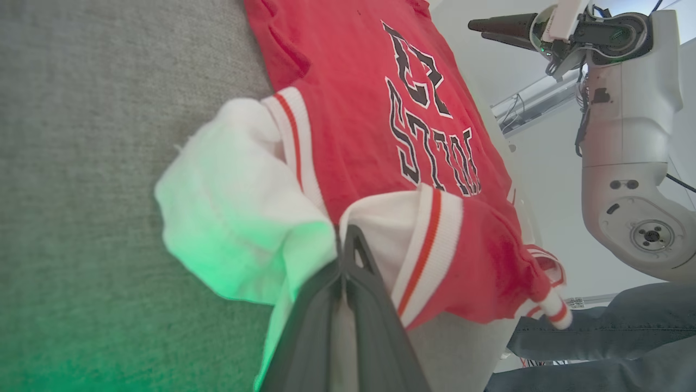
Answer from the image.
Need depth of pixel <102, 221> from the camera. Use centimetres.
Roughly 6.4 centimetres from the viewpoint.
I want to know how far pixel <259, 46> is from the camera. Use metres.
Close to 0.113 metres.
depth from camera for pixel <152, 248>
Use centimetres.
Around 7.0 centimetres.
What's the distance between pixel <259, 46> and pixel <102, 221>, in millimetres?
Somewhere around 90 millimetres.
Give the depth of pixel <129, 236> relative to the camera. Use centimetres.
Estimated at 6.8 centimetres.
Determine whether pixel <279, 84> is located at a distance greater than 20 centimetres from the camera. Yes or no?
No
